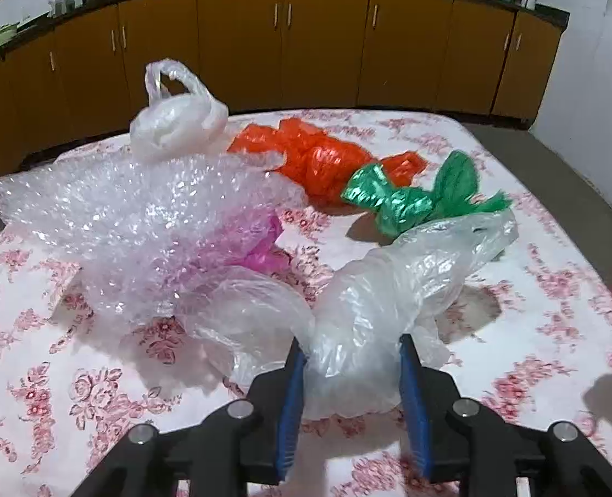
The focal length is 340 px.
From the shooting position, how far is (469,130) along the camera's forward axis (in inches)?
63.38

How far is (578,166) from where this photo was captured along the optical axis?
135.9 centimetres

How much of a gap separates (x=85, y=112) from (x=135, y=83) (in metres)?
0.33

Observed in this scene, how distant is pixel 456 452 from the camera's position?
0.195 ft

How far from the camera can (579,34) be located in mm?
1098

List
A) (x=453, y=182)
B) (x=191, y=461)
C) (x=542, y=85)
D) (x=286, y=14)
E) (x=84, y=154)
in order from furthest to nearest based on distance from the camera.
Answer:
(x=542, y=85) → (x=286, y=14) → (x=84, y=154) → (x=453, y=182) → (x=191, y=461)

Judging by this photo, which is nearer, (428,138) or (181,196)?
(181,196)

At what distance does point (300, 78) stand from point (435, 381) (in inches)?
62.87

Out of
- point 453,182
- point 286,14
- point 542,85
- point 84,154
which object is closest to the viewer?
point 453,182

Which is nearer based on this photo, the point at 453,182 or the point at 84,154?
the point at 453,182

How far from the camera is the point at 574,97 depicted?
128.2 centimetres

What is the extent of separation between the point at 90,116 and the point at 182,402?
1.78 meters

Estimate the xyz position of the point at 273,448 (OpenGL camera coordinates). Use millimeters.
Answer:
(-9, -45, -67)

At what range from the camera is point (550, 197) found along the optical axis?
1.18 meters

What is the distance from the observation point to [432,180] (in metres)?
0.28

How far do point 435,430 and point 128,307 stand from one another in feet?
0.40

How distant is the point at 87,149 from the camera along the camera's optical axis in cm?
36.0

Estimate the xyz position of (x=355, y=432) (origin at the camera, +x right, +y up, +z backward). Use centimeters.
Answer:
(2.0, -8.3, -13.5)

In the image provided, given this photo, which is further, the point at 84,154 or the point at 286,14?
the point at 286,14

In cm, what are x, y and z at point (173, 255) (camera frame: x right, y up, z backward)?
(-5.5, -0.2, -13.2)

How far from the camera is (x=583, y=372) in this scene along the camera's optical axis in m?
0.14

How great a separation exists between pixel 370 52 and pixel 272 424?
1643mm

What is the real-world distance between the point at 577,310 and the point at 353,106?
159.4 cm
